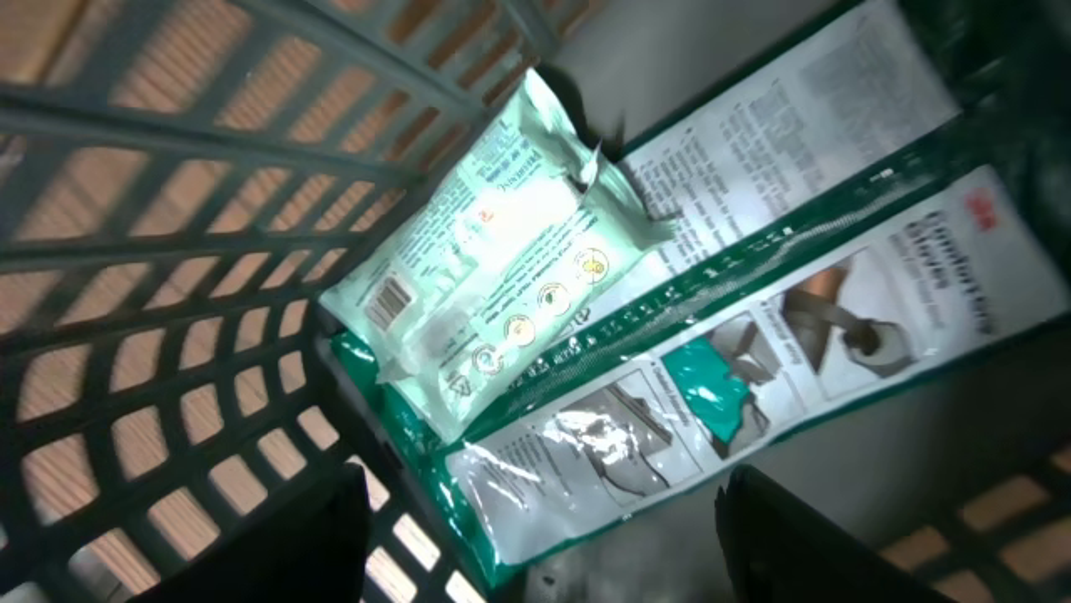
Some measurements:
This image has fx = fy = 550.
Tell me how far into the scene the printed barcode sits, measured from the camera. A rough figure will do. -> 9 inches
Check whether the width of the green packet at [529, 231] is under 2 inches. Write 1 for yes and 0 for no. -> 0
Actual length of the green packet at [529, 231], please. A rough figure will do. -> 5 inches
